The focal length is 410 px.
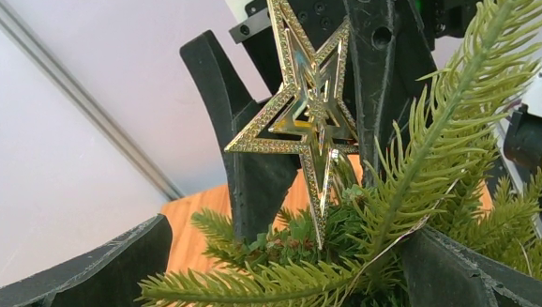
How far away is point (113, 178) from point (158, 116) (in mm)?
169

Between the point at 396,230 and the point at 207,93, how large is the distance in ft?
0.439

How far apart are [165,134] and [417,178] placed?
86.4cm

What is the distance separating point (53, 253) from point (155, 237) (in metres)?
0.697

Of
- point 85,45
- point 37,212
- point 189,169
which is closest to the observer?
point 37,212

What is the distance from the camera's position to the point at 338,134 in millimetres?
161

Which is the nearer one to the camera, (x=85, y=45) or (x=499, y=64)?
(x=499, y=64)

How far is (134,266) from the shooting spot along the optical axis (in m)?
0.114

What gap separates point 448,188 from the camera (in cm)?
12.3

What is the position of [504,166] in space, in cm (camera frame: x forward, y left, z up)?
(59.3, -35.1, -2.0)

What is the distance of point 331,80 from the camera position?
0.164 m

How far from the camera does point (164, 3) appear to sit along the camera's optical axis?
74.5 centimetres

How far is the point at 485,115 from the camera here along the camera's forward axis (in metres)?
0.108

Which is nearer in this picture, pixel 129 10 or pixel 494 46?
pixel 494 46

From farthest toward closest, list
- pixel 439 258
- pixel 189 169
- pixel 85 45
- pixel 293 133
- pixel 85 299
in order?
pixel 189 169, pixel 85 45, pixel 293 133, pixel 439 258, pixel 85 299

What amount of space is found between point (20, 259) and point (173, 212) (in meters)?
0.352

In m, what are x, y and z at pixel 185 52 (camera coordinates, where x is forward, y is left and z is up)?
(0.229, 0.047, 0.055)

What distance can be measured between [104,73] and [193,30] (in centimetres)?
22.2

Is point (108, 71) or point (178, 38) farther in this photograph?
point (108, 71)

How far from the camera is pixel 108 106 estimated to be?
0.900 meters

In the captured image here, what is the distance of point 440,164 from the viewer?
0.115m

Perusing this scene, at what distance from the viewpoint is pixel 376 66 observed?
15.1 cm

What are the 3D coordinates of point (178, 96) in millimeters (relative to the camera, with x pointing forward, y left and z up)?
(864, 192, 118)
